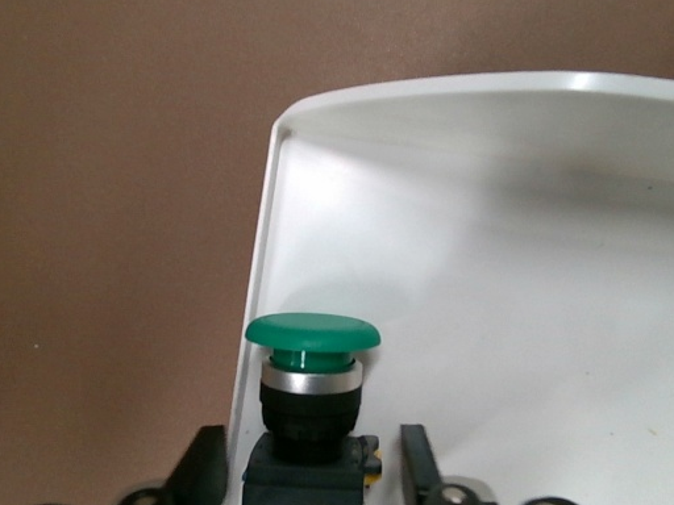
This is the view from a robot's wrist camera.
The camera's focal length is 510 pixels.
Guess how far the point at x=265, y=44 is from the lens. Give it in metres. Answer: The point at x=265, y=44 lies at roughly 0.256 metres from the camera.
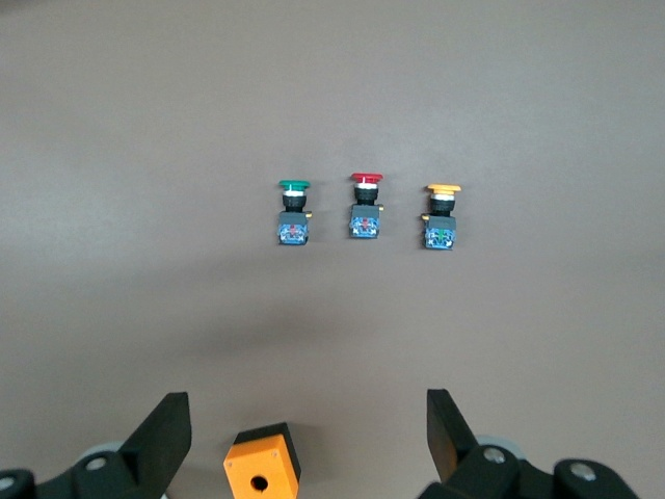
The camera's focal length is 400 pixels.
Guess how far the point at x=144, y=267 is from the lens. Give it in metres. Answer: The point at x=144, y=267 lies at roughly 0.528 metres from the camera.
